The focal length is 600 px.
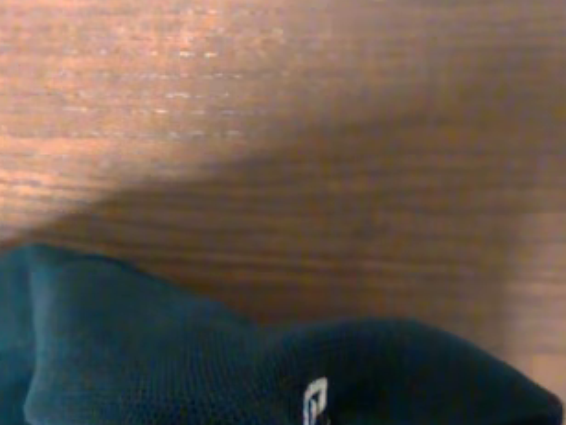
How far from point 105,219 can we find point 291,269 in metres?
0.075

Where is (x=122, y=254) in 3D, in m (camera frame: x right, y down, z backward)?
(-0.062, 0.017, -0.231)

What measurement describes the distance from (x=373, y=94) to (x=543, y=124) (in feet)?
0.209

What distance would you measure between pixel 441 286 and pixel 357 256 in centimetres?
3.3

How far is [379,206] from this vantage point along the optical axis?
0.736 ft

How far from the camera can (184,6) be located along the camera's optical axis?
0.786ft

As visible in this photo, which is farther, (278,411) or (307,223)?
(307,223)

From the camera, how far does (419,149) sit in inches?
8.87

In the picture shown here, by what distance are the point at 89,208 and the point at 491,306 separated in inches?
6.20

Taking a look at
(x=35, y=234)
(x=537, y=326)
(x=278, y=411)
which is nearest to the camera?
(x=278, y=411)

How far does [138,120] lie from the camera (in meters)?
0.236

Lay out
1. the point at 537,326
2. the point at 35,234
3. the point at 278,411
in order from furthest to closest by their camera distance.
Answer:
the point at 35,234
the point at 537,326
the point at 278,411

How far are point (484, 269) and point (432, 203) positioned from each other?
0.101 ft

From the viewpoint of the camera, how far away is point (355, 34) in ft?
0.763

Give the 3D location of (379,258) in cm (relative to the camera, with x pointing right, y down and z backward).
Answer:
(3.6, 1.7, -22.2)

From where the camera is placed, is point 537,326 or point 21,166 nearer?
point 537,326

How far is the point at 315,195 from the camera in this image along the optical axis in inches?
8.93

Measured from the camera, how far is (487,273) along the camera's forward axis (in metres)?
0.218

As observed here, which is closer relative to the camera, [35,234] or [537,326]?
[537,326]

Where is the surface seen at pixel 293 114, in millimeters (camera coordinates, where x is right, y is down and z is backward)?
(4, -37, -231)

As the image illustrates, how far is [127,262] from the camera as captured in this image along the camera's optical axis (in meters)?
0.229

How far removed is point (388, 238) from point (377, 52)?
71 mm

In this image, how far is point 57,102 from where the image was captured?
24.0 centimetres
